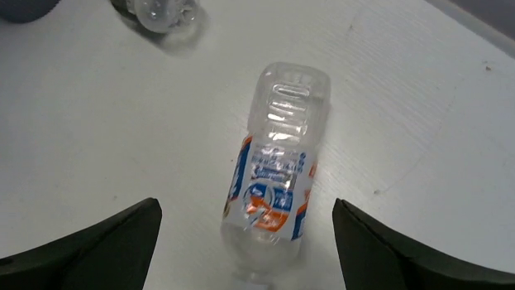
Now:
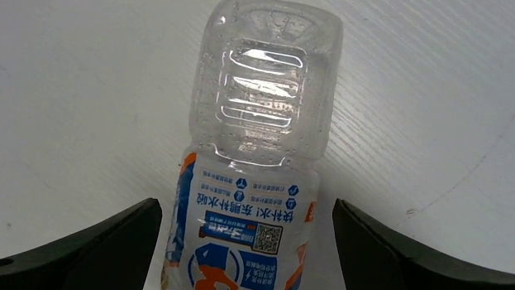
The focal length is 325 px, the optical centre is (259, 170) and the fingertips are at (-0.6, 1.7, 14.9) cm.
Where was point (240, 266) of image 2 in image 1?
[273, 195]
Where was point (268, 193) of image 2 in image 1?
[289, 156]
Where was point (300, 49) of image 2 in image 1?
[308, 90]
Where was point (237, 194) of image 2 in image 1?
[273, 156]
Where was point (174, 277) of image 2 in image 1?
[234, 206]
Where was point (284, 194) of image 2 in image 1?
[298, 157]
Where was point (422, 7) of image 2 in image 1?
[378, 74]
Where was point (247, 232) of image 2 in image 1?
[277, 177]
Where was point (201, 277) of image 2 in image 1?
[250, 203]
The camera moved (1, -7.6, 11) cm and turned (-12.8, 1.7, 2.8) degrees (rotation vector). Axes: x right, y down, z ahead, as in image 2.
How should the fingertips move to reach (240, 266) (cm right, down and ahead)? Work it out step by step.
In image 1: (273, 195)
Lens distortion: small
Without the rotation = (273, 195) rotated by (12.8, -1.7, -2.8) degrees = (263, 122)
Parallax in y = 122 - 266 = -144 px
Pixels from centre = 122 - 170 = -48 px
Depth = (focal length * move down - pixels from centre * move ahead) / parallax = (325 * (-7.6) - (-48) * 11) / (-144) = (-2470 - (-528)) / (-144) = -1942 / (-144) = 13.5 cm
Right of the camera = (x - centre x) * depth / focal length = (240 - 259) * 13.5 / 325 = -0.8 cm
Down from the camera = (y - centre y) * depth / focal length = (266 - 170) * 13.5 / 325 = 4.0 cm
From the fingertips = (right, down, depth) - fingertips = (-0.8, 4.0, 13.5) - (-0.6, 1.7, 14.9) = (-0.2, 2.3, -1.4) cm
Would closing now pinch that exact spot? maybe
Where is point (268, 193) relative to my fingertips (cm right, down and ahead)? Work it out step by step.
In image 1: (289, 156)
Lens distortion: small
Without the rotation = (289, 156) rotated by (12.8, -1.7, -2.8) degrees = (278, 80)
Parallax in y = 80 - 193 = -113 px
Pixels from centre = 80 - 170 = -90 px
Depth = (focal length * move down - pixels from centre * move ahead) / parallax = (325 * (-7.6) - (-90) * 11) / (-113) = (-2470 - (-990)) / (-113) = -1480 / (-113) = 13.1 cm
Right of the camera = (x - centre x) * depth / focal length = (268 - 259) * 13.1 / 325 = 0.4 cm
Down from the camera = (y - centre y) * depth / focal length = (193 - 170) * 13.1 / 325 = 0.9 cm
From the fingertips = (right, down, depth) - fingertips = (0.4, 0.9, 13.1) - (-0.6, 1.7, 14.9) = (1.0, -0.8, -1.8) cm
Would closing now pinch that exact spot? no
